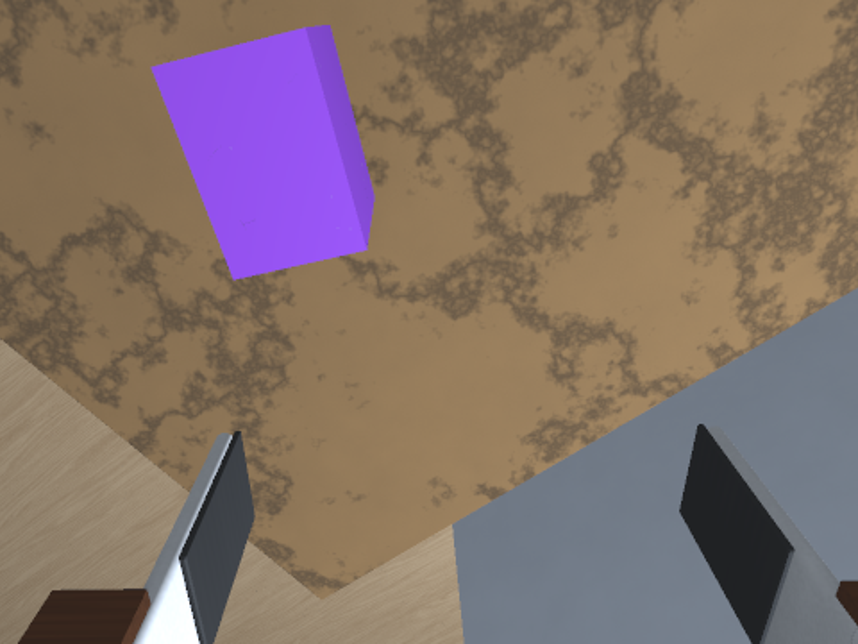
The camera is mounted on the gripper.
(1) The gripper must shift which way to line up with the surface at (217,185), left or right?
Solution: Confirmed: left.
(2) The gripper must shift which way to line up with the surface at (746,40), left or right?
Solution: Confirmed: right.
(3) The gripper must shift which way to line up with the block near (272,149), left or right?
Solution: Confirmed: left.
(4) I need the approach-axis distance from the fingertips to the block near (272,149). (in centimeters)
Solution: I'd say 13.5 cm.
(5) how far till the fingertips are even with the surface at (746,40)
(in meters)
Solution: It's 0.223 m.
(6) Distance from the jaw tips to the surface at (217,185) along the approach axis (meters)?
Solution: Roughly 0.135 m ahead of the tips.
